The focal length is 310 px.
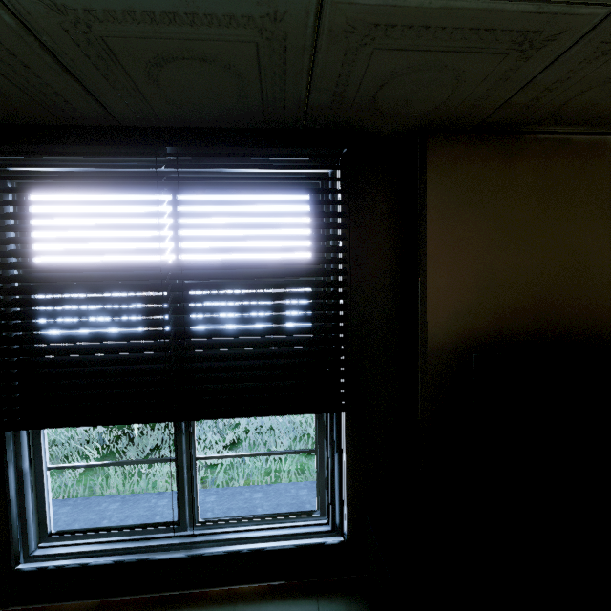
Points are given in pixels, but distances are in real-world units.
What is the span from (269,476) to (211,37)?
3965 millimetres

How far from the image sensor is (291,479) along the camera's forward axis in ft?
12.1

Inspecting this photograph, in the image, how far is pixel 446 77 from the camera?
136cm

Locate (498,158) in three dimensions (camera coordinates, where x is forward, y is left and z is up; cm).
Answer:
(183, -116, 89)

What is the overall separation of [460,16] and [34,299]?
7.85ft

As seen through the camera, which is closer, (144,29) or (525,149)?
(144,29)

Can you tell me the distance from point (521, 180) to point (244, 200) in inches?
66.0

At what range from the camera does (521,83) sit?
4.61 ft

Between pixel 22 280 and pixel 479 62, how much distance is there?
98.1 inches

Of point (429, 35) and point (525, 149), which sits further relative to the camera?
point (525, 149)

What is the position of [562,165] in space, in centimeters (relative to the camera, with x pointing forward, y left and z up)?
(187, -157, 86)

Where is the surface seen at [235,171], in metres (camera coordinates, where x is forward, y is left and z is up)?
(1.81, 0.42, 0.79)

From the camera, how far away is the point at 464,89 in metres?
1.44

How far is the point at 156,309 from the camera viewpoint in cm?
179

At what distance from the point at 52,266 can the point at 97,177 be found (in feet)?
1.85

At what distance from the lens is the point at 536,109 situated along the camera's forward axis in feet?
5.31

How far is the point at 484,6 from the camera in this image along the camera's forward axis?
1013 millimetres

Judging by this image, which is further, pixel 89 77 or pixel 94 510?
pixel 94 510

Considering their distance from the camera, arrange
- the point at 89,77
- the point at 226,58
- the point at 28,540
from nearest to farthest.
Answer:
the point at 226,58 → the point at 89,77 → the point at 28,540

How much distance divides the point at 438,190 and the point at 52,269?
2253mm

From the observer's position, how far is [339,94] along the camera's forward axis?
146cm

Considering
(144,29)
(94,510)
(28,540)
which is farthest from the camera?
(94,510)

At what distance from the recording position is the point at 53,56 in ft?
3.88
